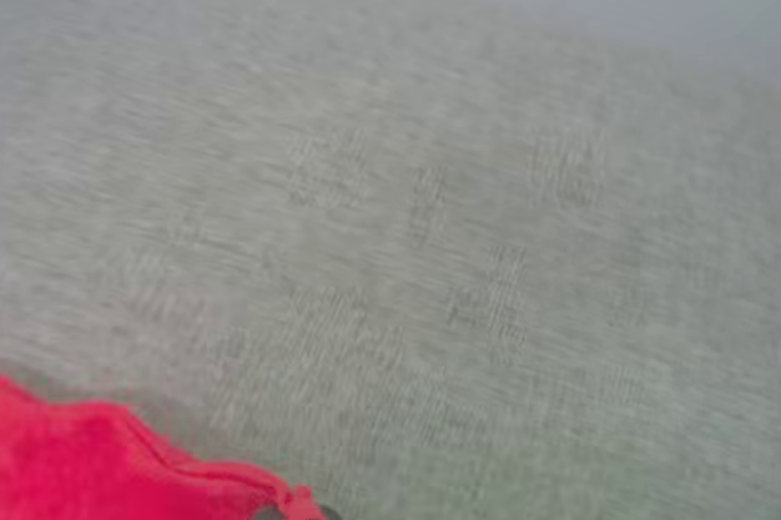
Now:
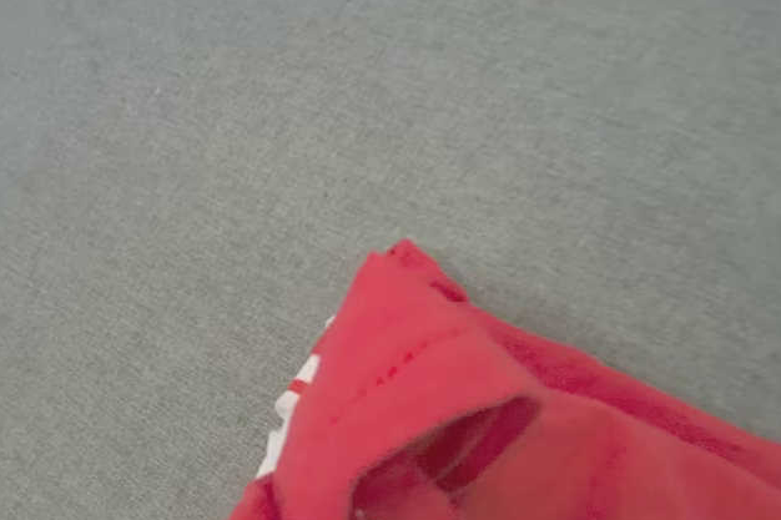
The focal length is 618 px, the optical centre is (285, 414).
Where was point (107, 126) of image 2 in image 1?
out of view
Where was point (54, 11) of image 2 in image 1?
out of view
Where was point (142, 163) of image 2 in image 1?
out of view
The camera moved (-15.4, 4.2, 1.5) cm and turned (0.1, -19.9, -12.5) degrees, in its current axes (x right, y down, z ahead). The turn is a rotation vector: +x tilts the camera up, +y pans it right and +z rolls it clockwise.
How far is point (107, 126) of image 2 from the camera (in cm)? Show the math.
Same point in image 1: out of view, so can't triangulate
Estimated depth ≈ 25.2 cm
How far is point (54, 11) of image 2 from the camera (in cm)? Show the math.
Same point in image 1: out of view, so can't triangulate
Estimated depth ≈ 29.2 cm
